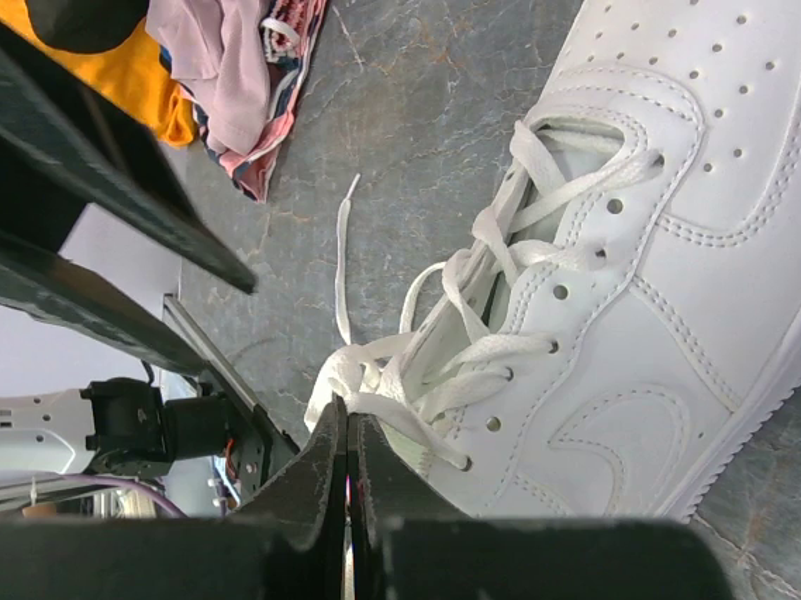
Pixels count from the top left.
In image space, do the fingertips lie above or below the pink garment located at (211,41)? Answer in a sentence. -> In the image, the fingertips are below the pink garment located at (211,41).
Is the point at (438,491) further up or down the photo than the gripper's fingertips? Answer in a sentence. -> In the photo, the point at (438,491) appears further down.
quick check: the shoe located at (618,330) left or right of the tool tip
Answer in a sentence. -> To center on the shoe, the arm must translate right.
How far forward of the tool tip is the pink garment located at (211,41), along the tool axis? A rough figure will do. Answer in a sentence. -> Along where the gripper points, the separation between its tips and the pink garment located at (211,41) is 0.41 meters.
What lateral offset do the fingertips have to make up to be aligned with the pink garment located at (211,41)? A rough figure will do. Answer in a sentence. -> The left/right displacement of the pink garment located at (211,41) relative to the tool tip is 0.12 meters to the left.
